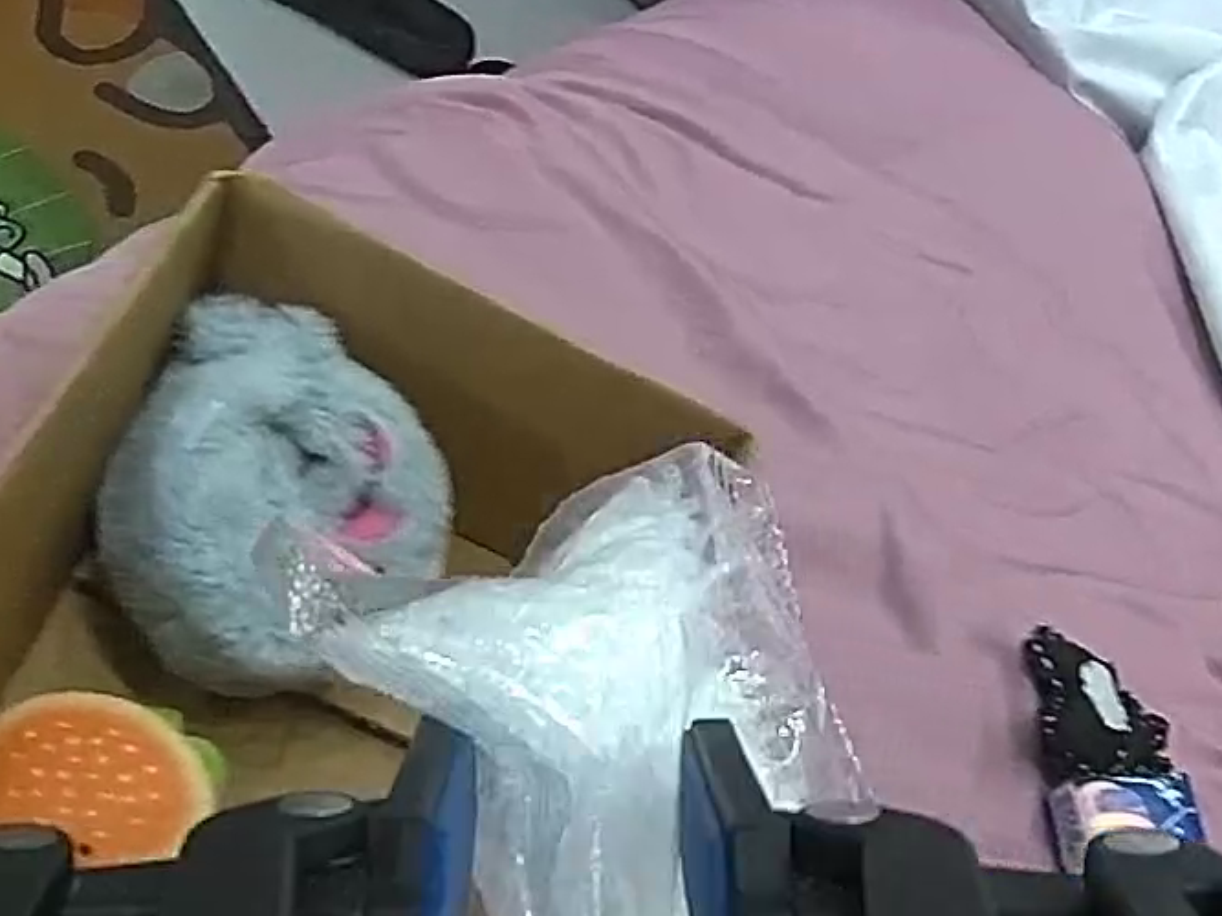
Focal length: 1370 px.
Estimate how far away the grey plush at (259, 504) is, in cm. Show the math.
True size ≈ 8.6 cm
Endpoints: (136, 635), (381, 377)
Size in the image = √((381 − 136)² + (635 − 377)²) = 356 px
Depth = focal length × true size ÷ size in the image = 1370 × 8.6 ÷ 356 = 33.1 cm
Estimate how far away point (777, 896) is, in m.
0.102
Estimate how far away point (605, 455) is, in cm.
35.1
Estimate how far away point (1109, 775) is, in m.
0.410
